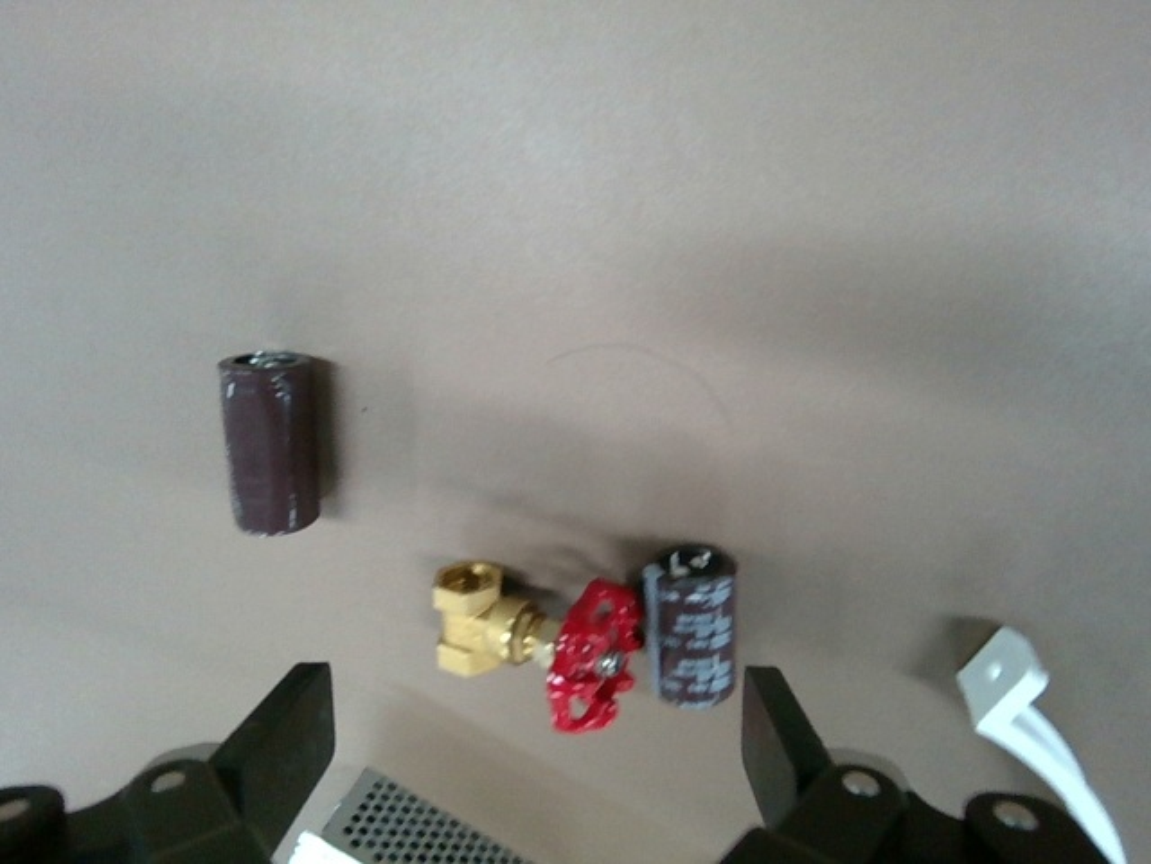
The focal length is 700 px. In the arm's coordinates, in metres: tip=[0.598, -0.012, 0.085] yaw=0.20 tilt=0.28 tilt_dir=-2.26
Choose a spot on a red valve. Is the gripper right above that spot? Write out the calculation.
Red valve: at (597, 638)
Going straight down, the gripper lands at: (607, 548)
Error right in the image: about 0.004 m
Error up in the image: about -0.013 m
Image right, in the arm's axes = (cos(yaw), sin(yaw)) = (cos(0.20), sin(0.20)) = (0.980, 0.199)
Image up, in the arm's axes = (-sin(yaw), cos(yaw)) = (-0.199, 0.980)
Move = error right * image right + error up * image up = 0.004 * (0.980, 0.199) + (-0.013) * (-0.199, 0.980) = (0.007, -0.012) m
New position = tip + move = (0.598, -0.012) + (0.007, -0.012) = (0.605, -0.024) m
Distance to move = sqrt(0.007^2 + (-0.012)^2) = 0.014 m
Lined up (within 0.02 m)? 0.014 < 0.02, so yes
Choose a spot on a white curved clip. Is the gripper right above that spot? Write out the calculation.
White curved clip: at (1000, 679)
Going straight down, the gripper lands at: (607, 548)
Error right in the image: about 0.125 m
Error up in the image: about -0.025 m
Image right, in the arm's axes = (cos(yaw), sin(yaw)) = (cos(0.20), sin(0.20)) = (0.980, 0.199)
Image up, in the arm's axes = (-sin(yaw), cos(yaw)) = (-0.199, 0.980)
Move = error right * image right + error up * image up = 0.125 * (0.980, 0.199) + (-0.025) * (-0.199, 0.980) = (0.127, 0.000) m
New position = tip + move = (0.598, -0.012) + (0.127, 0.000) = (0.725, -0.012) m
Distance to move = sqrt(0.127^2 + 0.000^2) = 0.127 m
Lined up (within 0.02 m)? 0.127 >= 0.02, so no
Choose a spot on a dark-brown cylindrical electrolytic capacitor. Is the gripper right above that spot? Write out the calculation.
Dark-brown cylindrical electrolytic capacitor: at (265, 386)
Going straight down, the gripper lands at: (607, 548)
Error right in the image: about -0.112 m
Error up in the image: about 0.061 m
Image right, in the arm's axes = (cos(yaw), sin(yaw)) = (cos(0.20), sin(0.20)) = (0.980, 0.199)
Image up, in the arm's axes = (-sin(yaw), cos(yaw)) = (-0.199, 0.980)
Move = error right * image right + error up * image up = -0.112 * (0.980, 0.199) + 0.061 * (-0.199, 0.980) = (-0.122, 0.037) m
New position = tip + move = (0.598, -0.012) + (-0.122, 0.037) = (0.476, 0.025) m
Distance to move = sqrt((-0.122)^2 + 0.037^2) = 0.127 m
Lined up (within 0.02 m)? 0.127 >= 0.02, so no
